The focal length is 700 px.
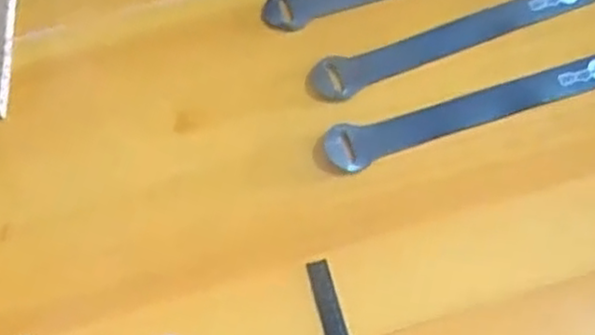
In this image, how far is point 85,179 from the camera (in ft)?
1.273

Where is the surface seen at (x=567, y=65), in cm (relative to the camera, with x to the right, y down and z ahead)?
(15.1, -5.7, 38.5)

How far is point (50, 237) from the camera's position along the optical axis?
37.7 cm

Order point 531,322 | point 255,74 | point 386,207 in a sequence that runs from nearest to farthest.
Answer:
point 531,322, point 386,207, point 255,74

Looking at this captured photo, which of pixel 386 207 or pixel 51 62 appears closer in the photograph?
pixel 386 207

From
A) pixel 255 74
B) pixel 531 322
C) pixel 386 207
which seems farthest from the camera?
pixel 255 74

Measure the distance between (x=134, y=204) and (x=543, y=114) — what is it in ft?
0.736

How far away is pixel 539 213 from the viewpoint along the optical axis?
0.347 m

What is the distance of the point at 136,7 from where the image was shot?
42.6cm

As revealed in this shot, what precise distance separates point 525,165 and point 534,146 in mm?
12

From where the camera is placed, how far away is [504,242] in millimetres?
343

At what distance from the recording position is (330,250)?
0.352 m

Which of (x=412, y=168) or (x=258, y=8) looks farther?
(x=258, y=8)

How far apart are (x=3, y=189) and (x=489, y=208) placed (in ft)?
0.839

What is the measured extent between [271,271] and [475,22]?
188 mm

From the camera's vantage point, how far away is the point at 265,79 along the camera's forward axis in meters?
0.403

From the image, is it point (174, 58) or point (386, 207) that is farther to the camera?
point (174, 58)

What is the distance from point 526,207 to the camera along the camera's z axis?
35.0cm

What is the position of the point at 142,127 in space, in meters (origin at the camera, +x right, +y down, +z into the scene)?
(-0.085, -0.022, 0.396)

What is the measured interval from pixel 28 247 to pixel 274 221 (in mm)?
128

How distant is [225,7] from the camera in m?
0.424

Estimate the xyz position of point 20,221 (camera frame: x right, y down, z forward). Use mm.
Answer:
(-144, 28, 379)

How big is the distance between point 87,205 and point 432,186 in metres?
0.183
